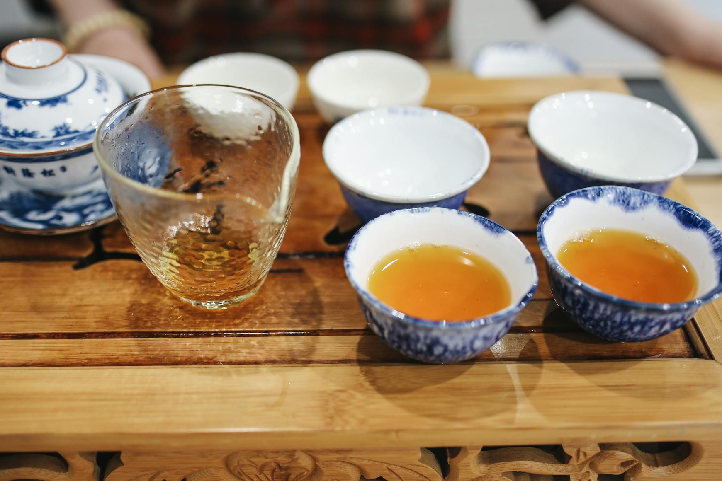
breadth of the blue speckled teacup seen at [439, 233] ... 6.5 centimetres
Euclidean the blue and white saucer seen at [31, 204]–the gold beaded bracelet seen at [103, 24] ... 23.8 centimetres
the blue speckled teacup seen at [439, 233] / the blue and white tea bowl seen at [42, 113] distance ... 19.3 centimetres
